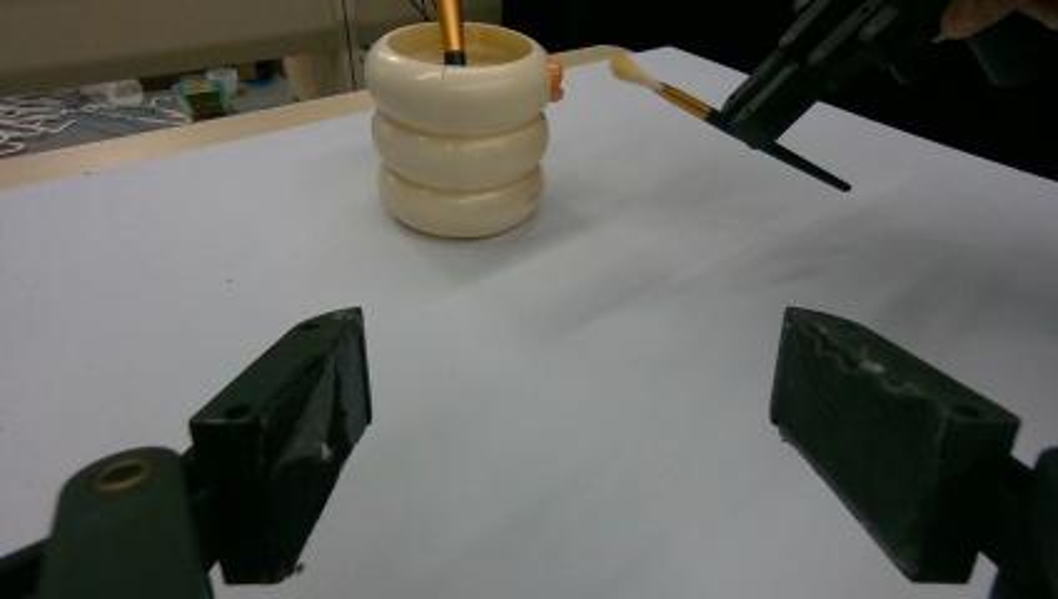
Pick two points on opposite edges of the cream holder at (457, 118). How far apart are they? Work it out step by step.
True size ≈ 9.6 cm
Edge pixels: (373, 129), (547, 129)
Size in pixels = 547 − 373 = 174 px
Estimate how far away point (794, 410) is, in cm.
9.2
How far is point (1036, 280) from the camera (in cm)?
33.2
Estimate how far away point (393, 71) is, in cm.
26.8
